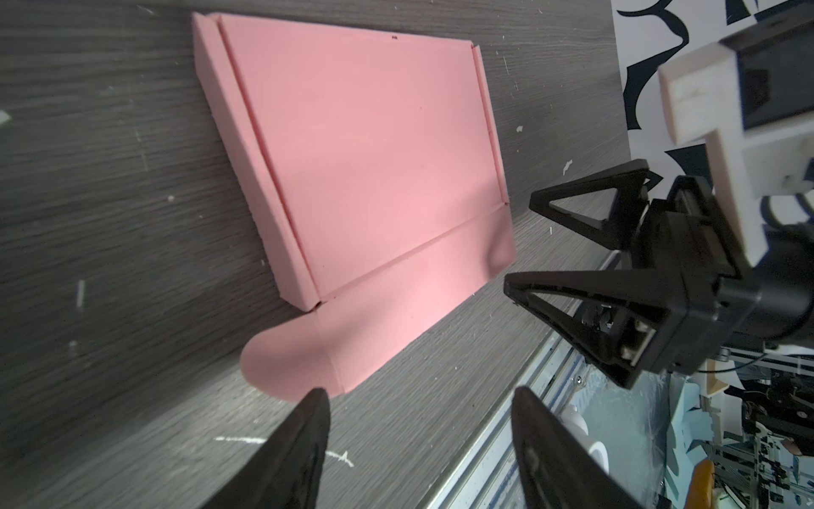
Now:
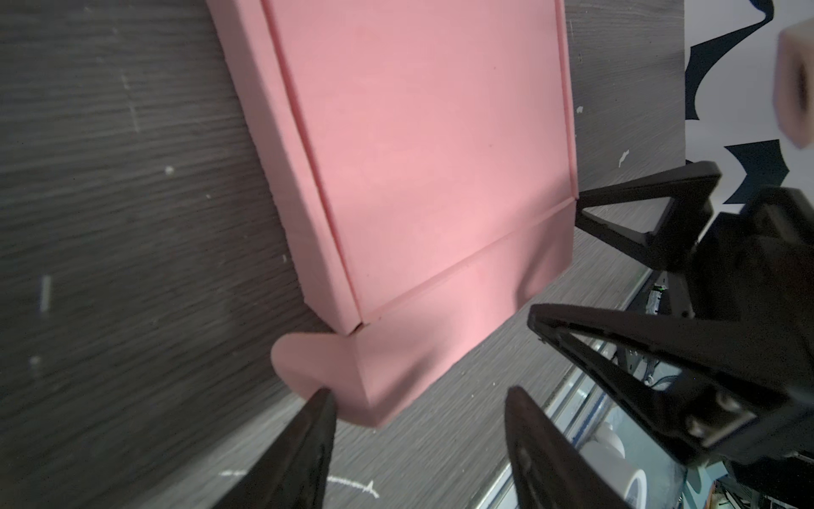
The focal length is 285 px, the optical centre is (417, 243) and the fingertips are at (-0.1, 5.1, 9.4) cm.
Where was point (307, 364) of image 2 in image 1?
[281, 347]
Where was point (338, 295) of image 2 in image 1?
[302, 282]
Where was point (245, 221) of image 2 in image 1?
[230, 234]
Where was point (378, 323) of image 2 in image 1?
[335, 301]
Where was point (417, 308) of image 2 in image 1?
[367, 292]
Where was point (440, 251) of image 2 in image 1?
[385, 247]
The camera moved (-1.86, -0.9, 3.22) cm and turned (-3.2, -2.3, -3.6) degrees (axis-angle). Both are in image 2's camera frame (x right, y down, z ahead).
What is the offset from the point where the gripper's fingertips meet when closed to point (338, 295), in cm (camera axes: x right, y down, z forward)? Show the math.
In image 1: (302, 282)
Lens distortion: small
Without the rotation = (302, 282) rotated by (3.2, 2.3, 3.6) degrees = (314, 259)
Disparity in y = 259 − 295 = -36 px
Pixels from centre = 259 − 243 = 16 px
Depth = (focal length × move down − pixels from centre × move ahead) / disparity = (285 × (-0.9) − 16 × 3.22) / (-36) = (-256.5 − 51.52) / (-36) = -308.02 / (-36) = 8.6 cm
Right of the camera = (x − centre x) × depth / focal length = (338 − 417) × 8.6 / 285 = -2.4 cm
Down from the camera = (y − centre y) × depth / focal length = (295 − 243) × 8.6 / 285 = 1.6 cm
From the fingertips = (right, down, depth) − fingertips = (-2.4, 1.6, 8.6) − (-0.1, 5.1, 9.4) = (-2.3, -3.5, -0.8) cm
Between the fingers? no
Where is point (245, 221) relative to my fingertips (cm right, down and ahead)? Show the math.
In image 1: (230, 234)
Lens distortion: small
Without the rotation = (230, 234) rotated by (3.2, 2.3, 3.6) degrees = (247, 207)
Disparity in y = 207 − 221 = -14 px
Pixels from centre = 207 − 243 = -36 px
Depth = (focal length × move down − pixels from centre × move ahead) / disparity = (285 × (-0.9) − (-36) × 3.22) / (-14) = (-256.5 − (-115.92)) / (-14) = -140.58 / (-14) = 10.0 cm
Right of the camera = (x − centre x) × depth / focal length = (245 − 417) × 10.0 / 285 = -6.0 cm
Down from the camera = (y − centre y) × depth / focal length = (221 − 243) × 10.0 / 285 = -0.8 cm
From the fingertips = (right, down, depth) − fingertips = (-6.0, -0.8, 10.0) − (-0.1, 5.1, 9.4) = (-5.9, -5.9, 0.6) cm
Between the fingers? no
